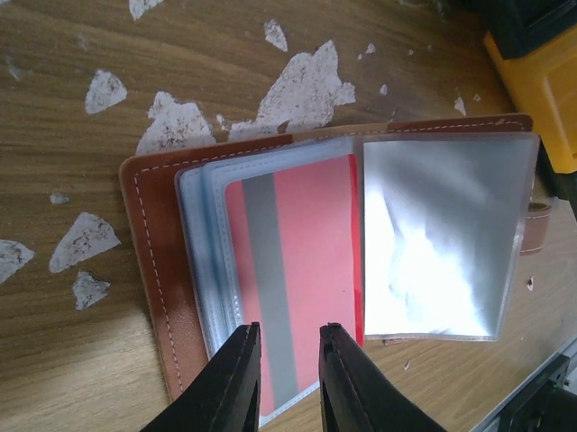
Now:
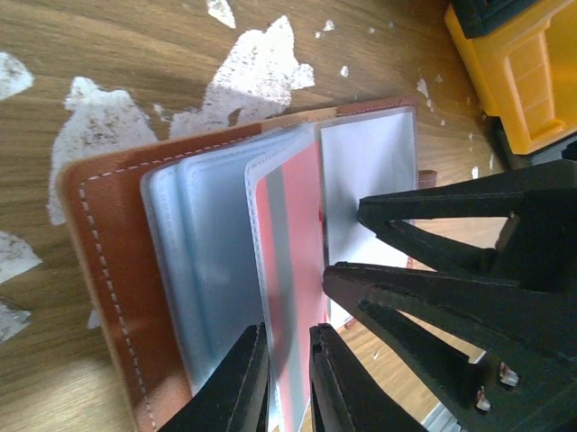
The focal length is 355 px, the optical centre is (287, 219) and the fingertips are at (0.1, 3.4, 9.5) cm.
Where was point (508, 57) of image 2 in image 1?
[546, 77]
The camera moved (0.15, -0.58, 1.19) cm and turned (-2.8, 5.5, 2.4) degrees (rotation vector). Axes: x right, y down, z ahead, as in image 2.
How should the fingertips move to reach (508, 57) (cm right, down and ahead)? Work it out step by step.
In image 1: (546, 77)
Lens distortion: small, but the shift is too small to rely on once the turn is undone
Depth by eye: about 16.2 cm
Right of the camera: about 10.3 cm
Down from the camera: about -7.5 cm
Offset = (right, down, depth) - fingertips = (10.3, -7.5, 16.2) - (0.1, 3.4, 9.5) = (10.2, -10.9, 6.7) cm
Would the fingertips close on that exact spot? no
